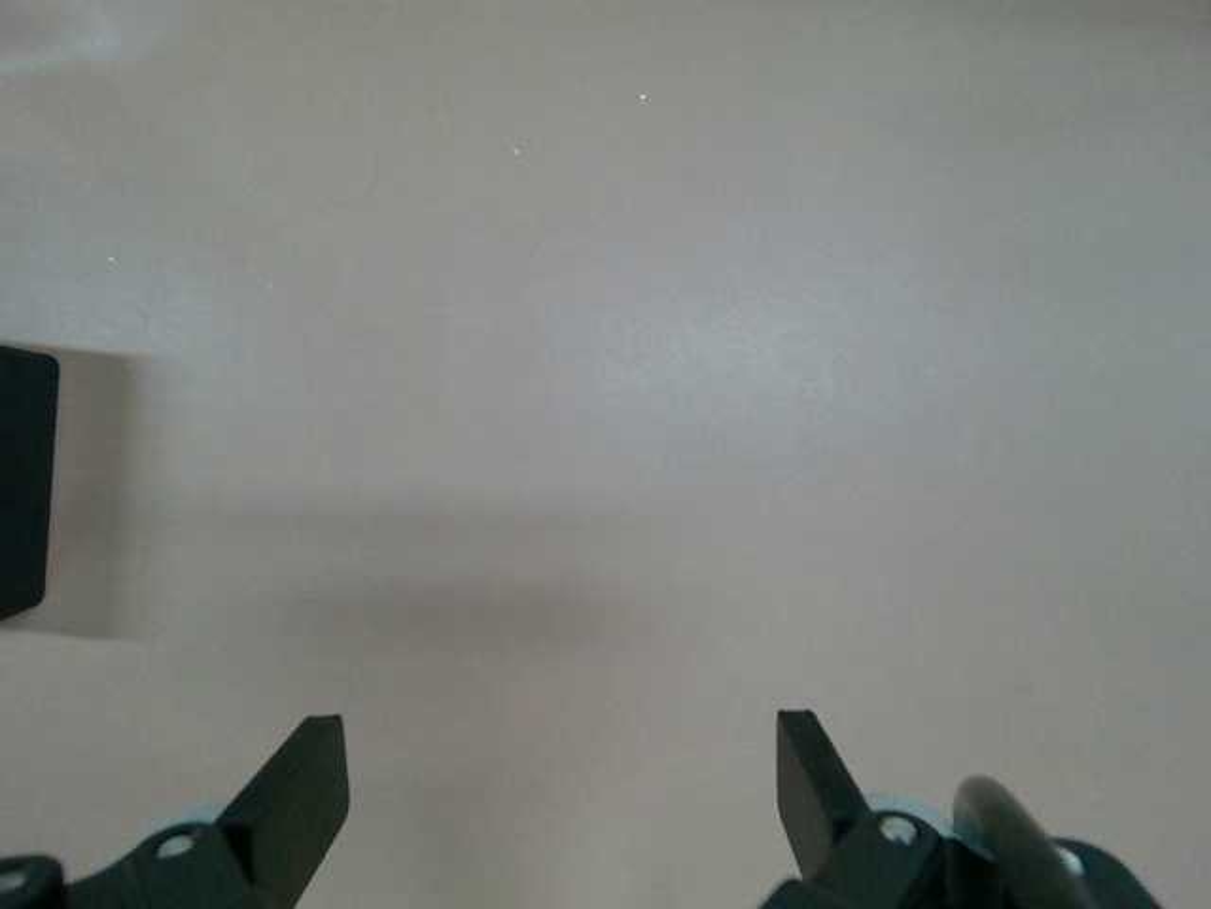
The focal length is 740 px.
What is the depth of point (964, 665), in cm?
62.9
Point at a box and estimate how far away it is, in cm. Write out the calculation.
Pixel: (21, 483)
Opposite edges: (30, 351), (30, 608)
Size in the image = 608 - 351 = 257 px
Real size ≈ 22.5 cm
Depth = focal length · real size / size in the image = 740 · 22.5 / 257 = 64.8 cm
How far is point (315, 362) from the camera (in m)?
0.63
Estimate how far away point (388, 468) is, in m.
0.63
